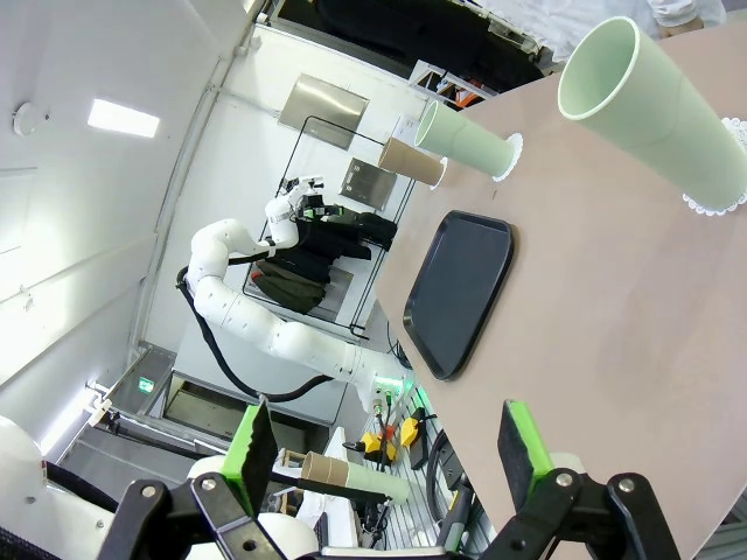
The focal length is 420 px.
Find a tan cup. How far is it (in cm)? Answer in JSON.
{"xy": [400, 158], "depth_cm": 100.8}
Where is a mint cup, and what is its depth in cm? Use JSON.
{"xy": [623, 90], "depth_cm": 19.9}
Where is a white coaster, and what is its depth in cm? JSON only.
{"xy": [517, 140], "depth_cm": 67.5}
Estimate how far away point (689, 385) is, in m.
0.249
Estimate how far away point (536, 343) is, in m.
0.458
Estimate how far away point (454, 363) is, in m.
0.612
